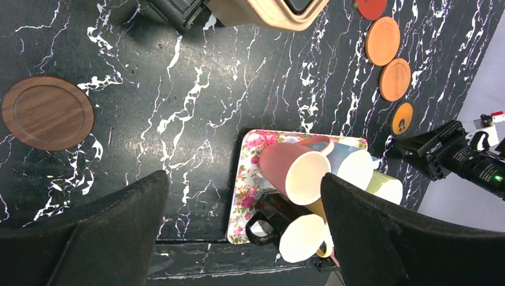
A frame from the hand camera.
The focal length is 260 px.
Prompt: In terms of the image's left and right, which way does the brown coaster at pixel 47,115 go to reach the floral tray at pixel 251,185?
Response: right

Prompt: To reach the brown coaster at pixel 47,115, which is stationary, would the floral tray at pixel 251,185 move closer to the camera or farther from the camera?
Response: closer

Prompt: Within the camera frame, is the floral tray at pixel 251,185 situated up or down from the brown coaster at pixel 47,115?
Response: down

